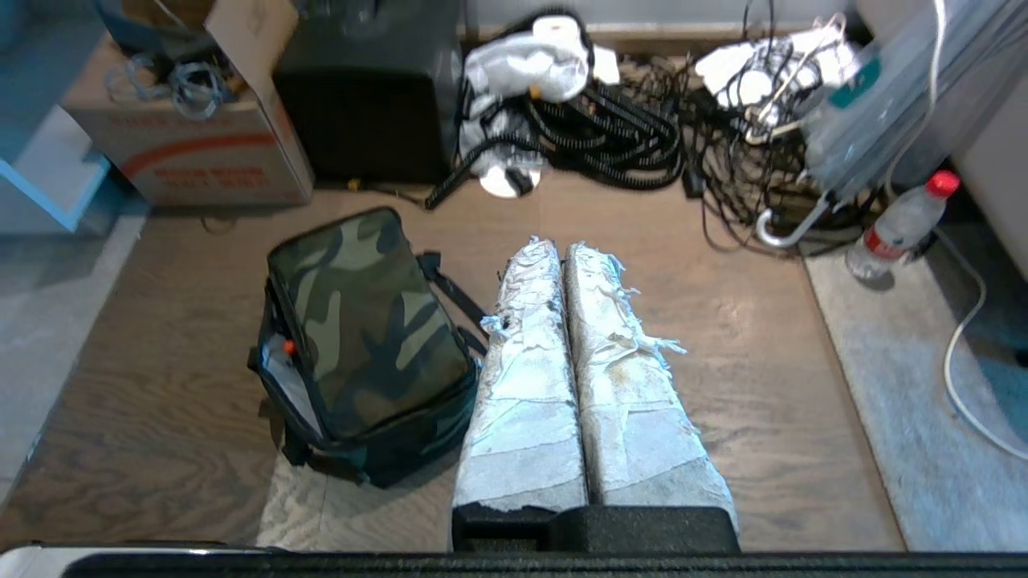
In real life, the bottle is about 206 mm long.
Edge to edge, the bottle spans 65 mm.
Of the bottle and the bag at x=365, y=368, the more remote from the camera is the bottle.
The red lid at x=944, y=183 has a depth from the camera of 696 mm.
